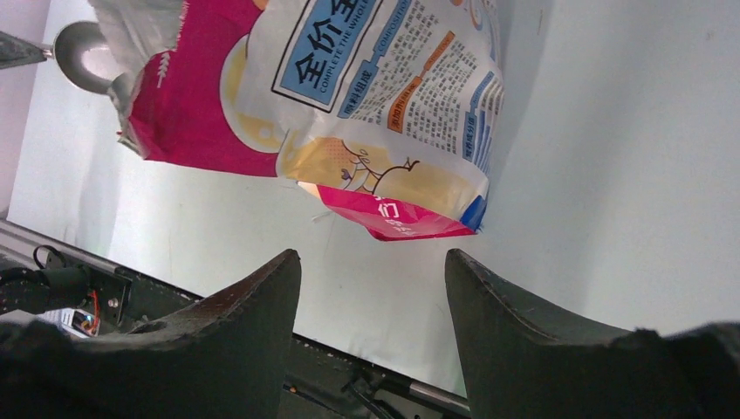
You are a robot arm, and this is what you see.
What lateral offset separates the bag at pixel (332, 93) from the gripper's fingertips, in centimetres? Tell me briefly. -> Should be 1.9 cm left.
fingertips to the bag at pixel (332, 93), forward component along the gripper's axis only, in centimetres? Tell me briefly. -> Approx. 8.3 cm.
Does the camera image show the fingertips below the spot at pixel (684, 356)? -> No.
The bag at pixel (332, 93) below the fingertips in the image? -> No.
